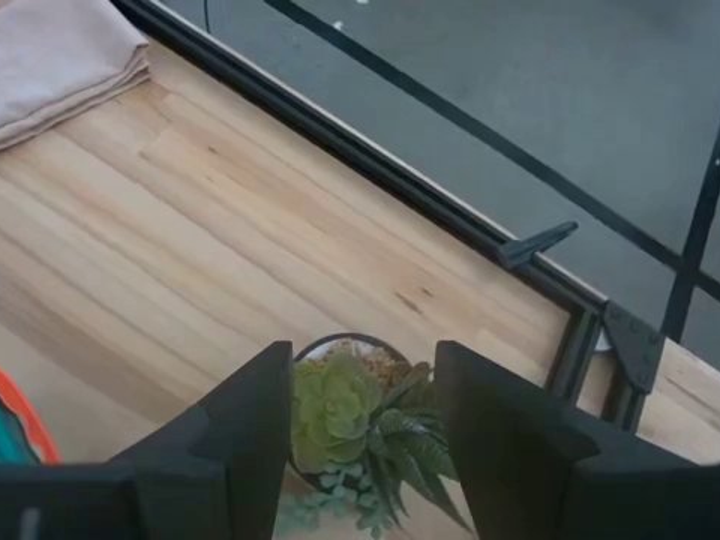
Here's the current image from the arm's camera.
| camera depth of the spot at pixel 677,440 | 43.0 cm |
| pixel of the small potted plant | 353,413 |
